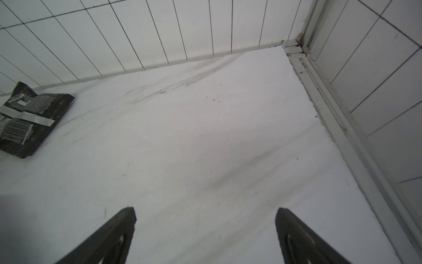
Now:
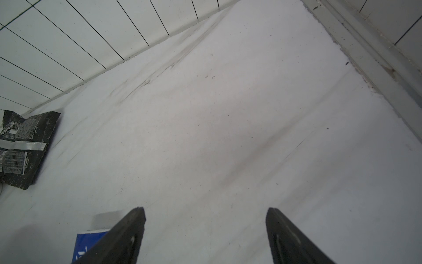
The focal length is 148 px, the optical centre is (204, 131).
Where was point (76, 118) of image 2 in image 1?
[89, 105]
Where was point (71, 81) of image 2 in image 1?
[90, 73]
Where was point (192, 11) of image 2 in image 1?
[210, 47]
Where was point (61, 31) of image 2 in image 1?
[99, 32]
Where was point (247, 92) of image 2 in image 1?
[244, 119]
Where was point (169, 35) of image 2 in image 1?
[187, 60]
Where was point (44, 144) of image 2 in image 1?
[52, 121]
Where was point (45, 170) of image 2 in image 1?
[47, 145]
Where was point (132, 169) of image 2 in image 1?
[136, 160]
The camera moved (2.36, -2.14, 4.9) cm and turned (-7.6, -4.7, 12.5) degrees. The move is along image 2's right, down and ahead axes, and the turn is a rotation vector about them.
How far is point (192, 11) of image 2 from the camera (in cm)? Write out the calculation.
Same point in image 1: (210, 47)
Lens distortion: small, but non-square pixels can throw off triangulation
Depth by eye ≈ 32.5 cm
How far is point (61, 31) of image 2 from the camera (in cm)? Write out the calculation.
Same point in image 1: (99, 32)
Lens distortion: small, but non-square pixels can throw off triangulation
Depth by eye ≈ 32.0 cm
